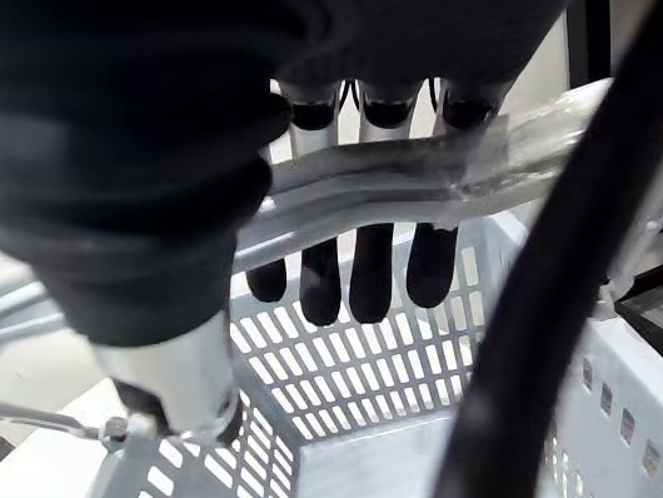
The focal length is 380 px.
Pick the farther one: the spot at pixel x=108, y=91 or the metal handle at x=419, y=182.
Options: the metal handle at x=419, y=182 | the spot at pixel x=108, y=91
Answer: the metal handle at x=419, y=182
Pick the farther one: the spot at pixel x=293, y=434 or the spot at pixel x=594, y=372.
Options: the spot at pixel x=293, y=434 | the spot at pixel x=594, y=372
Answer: the spot at pixel x=293, y=434
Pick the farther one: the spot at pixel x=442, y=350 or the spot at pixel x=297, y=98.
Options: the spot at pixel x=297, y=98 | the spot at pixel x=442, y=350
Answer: the spot at pixel x=442, y=350
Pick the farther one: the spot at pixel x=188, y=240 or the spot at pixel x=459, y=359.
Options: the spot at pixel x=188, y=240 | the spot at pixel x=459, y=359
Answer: the spot at pixel x=459, y=359
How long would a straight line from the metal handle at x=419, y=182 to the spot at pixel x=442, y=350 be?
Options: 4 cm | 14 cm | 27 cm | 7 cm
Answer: 27 cm
